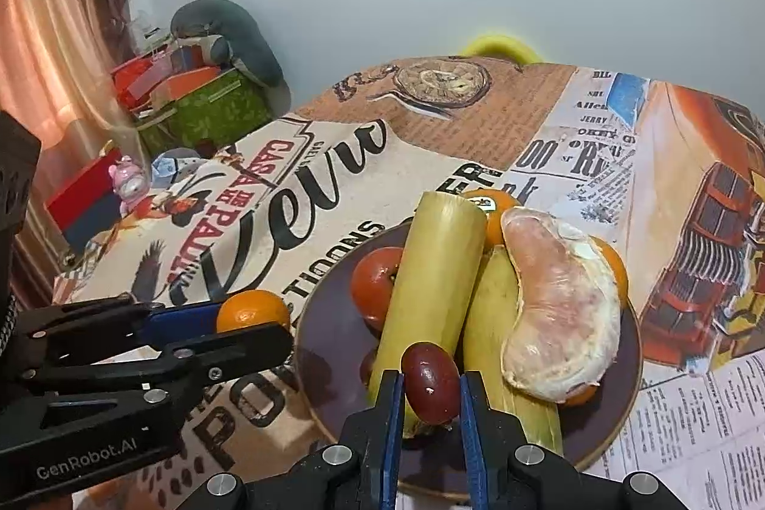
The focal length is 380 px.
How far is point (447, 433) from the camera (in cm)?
17.2
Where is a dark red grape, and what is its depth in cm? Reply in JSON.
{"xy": [429, 382], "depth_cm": 11.3}
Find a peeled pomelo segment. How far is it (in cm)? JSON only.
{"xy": [559, 309], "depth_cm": 14.6}
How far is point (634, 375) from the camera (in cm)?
16.9
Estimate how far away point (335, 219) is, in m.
0.318
